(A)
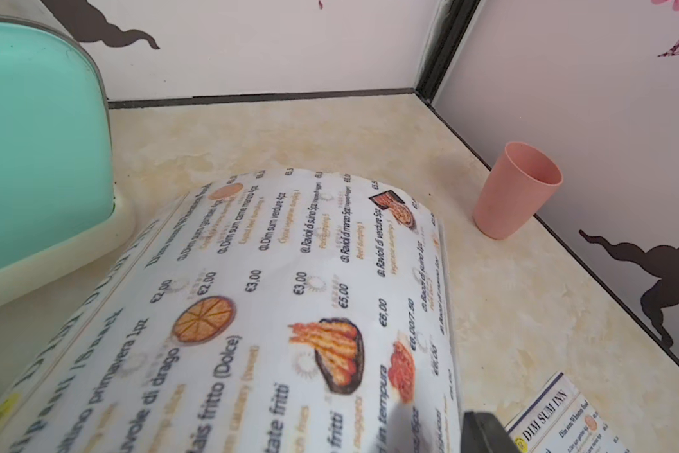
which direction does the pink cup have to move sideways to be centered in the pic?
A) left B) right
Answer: A
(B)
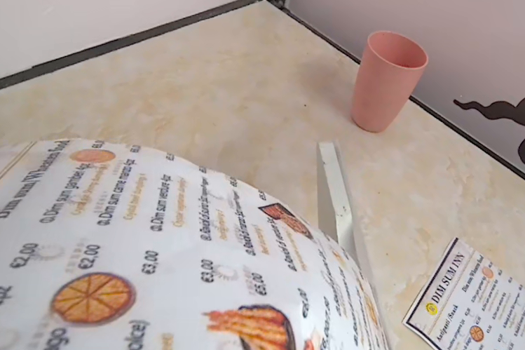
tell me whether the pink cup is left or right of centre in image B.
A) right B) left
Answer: A
